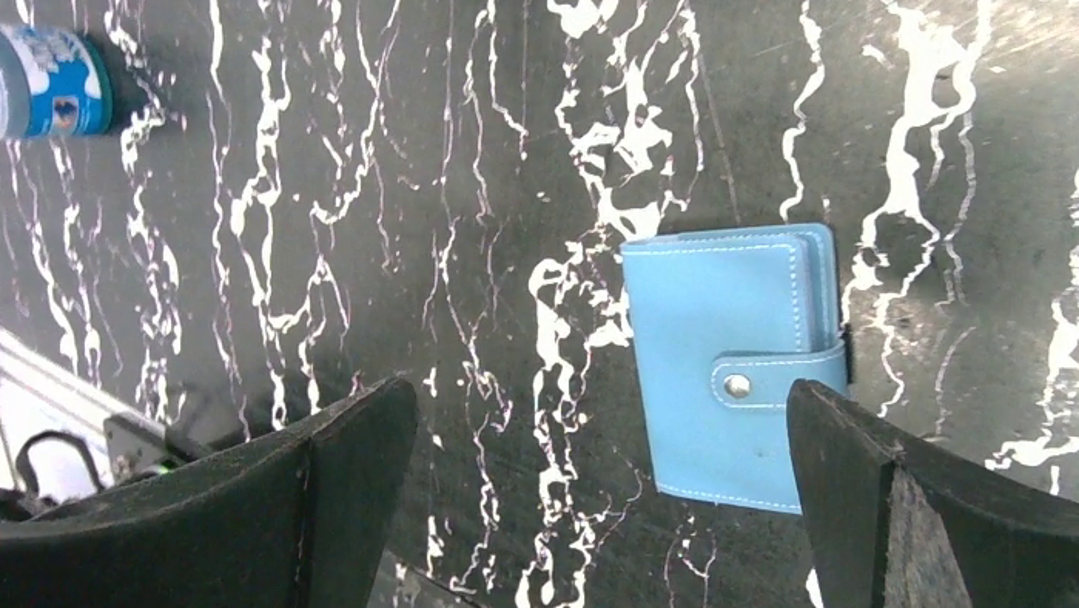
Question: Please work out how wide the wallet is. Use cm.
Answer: 8.0 centimeters.

